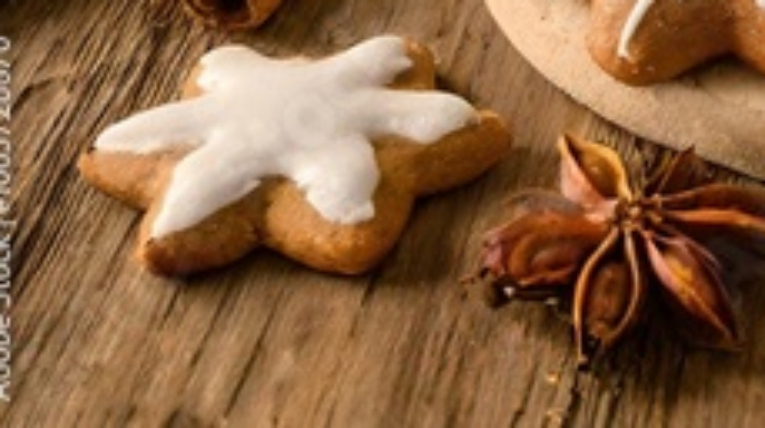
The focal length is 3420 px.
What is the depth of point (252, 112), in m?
0.542
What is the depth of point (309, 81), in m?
0.549
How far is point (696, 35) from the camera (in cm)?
53.9
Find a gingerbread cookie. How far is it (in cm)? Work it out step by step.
Location: (292, 158)
Endpoints: (88, 182), (502, 122)
Size in pixels = sqrt((502 - 88)^2 + (182 - 122)^2) = 418 px
Physical size ≈ 6.6 cm
Distance from the camera = focal length * physical size / size in pixels = 3420 * 6.6 / 418 = 54.0 cm
